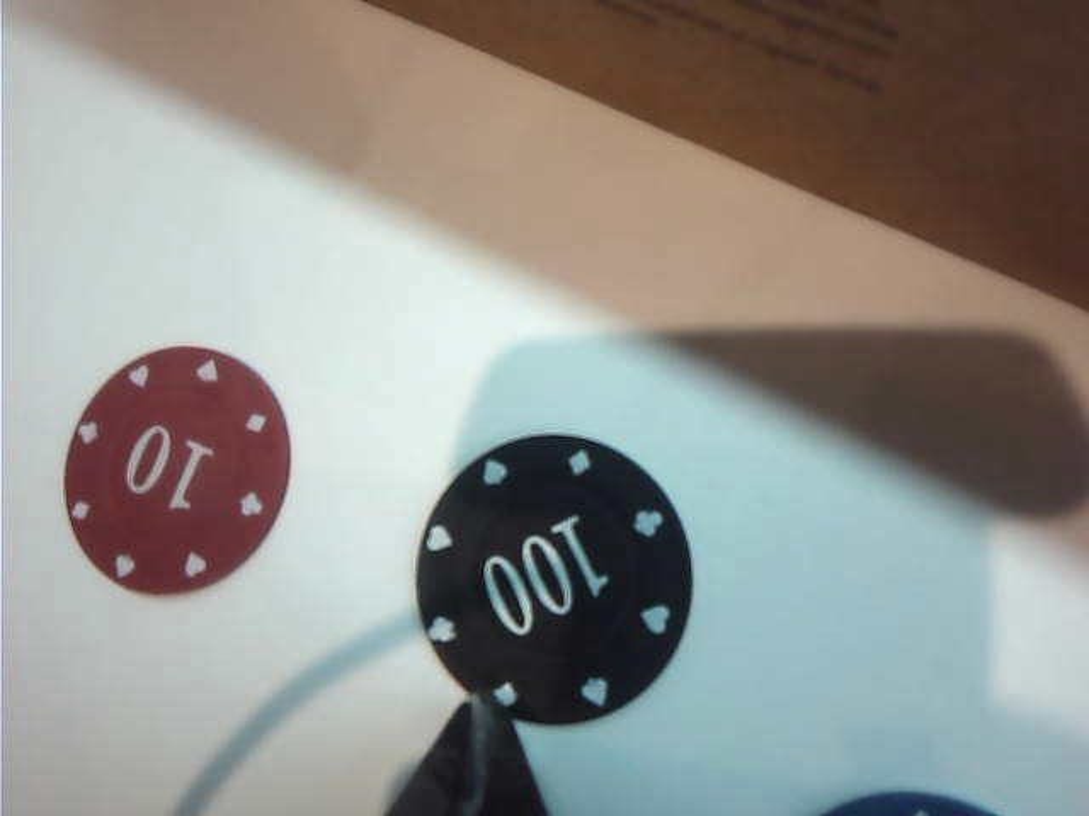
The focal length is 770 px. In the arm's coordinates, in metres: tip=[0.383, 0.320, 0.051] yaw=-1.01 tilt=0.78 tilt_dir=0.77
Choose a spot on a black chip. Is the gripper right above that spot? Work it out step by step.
Black chip: at (555, 578)
Going straight down, the gripper lands at: (504, 694)
Offset right in the picture ~ 0.007 m
Offset up in the picture ~ 0.015 m
Picture right, in the arm's axes = (cos(yaw), sin(yaw)) = (cos(-1.01), sin(-1.01)) = (0.532, -0.847)
Picture up, in the arm's axes = (-sin(yaw), cos(yaw)) = (0.847, 0.532)
Move = offset right * picture right + offset up * picture up = 0.007 * (0.532, -0.847) + 0.015 * (0.847, 0.532) = (0.016, 0.002) m
New position = tip + move = (0.383, 0.320) + (0.016, 0.002) = (0.399, 0.322) m
Length of the move = sqrt(0.016**2 + 0.002**2) = 0.016 m
Lined up (within 0.02 m)? 0.016 < 0.02, so yes
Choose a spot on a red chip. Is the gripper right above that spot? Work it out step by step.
Red chip: at (176, 468)
Going straight down, the gripper lands at: (504, 694)
Offset right in the picture ~ -0.054 m
Offset up in the picture ~ 0.030 m
Picture right, in the arm's axes = (cos(yaw), sin(yaw)) = (cos(-1.01), sin(-1.01)) = (0.532, -0.847)
Picture up, in the arm's axes = (-sin(yaw), cos(yaw)) = (0.847, 0.532)
Move = offset right * picture right + offset up * picture up = -0.054 * (0.532, -0.847) + 0.030 * (0.847, 0.532) = (-0.003, 0.062) m
New position = tip + move = (0.383, 0.320) + (-0.003, 0.062) = (0.380, 0.382) m
Length of the move = sqrt((-0.003)**2 + 0.062**2) = 0.062 m
Lined up (within 0.02 m)? 0.062 >= 0.02, so no
